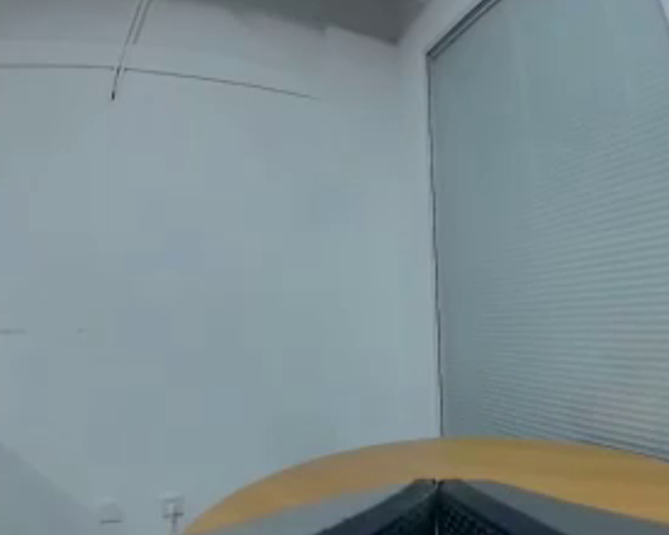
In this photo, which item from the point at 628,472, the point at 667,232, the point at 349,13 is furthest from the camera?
the point at 349,13

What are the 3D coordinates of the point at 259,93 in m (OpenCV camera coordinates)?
(-0.380, -0.820, 1.727)

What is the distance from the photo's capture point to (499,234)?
1176 millimetres

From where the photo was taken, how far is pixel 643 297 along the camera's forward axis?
2.203 ft

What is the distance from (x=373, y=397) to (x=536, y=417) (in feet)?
2.725

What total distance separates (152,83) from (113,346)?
110.6 cm

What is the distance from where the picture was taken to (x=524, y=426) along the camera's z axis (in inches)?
39.27

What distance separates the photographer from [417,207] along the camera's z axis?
1.656m

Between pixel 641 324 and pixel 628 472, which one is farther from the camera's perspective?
pixel 641 324

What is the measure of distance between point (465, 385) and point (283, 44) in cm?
185.3

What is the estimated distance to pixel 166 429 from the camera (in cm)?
138.5

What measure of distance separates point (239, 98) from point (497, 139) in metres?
1.171

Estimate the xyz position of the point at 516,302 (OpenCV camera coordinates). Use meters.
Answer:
(0.583, 0.110, 1.078)

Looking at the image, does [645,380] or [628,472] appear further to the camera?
[645,380]

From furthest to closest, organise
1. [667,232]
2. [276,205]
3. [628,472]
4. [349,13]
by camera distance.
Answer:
1. [349,13]
2. [276,205]
3. [667,232]
4. [628,472]

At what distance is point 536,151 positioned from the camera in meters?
1.040

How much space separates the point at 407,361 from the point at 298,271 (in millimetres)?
639

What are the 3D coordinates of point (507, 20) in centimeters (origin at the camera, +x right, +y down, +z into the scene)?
(61.0, -99.1, 119.2)

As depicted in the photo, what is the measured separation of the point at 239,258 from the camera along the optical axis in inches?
62.26

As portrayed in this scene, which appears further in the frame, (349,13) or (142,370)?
(349,13)

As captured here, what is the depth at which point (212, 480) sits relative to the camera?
1397mm

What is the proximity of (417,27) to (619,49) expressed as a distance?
4.306 feet

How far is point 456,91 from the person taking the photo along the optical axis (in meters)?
1.474
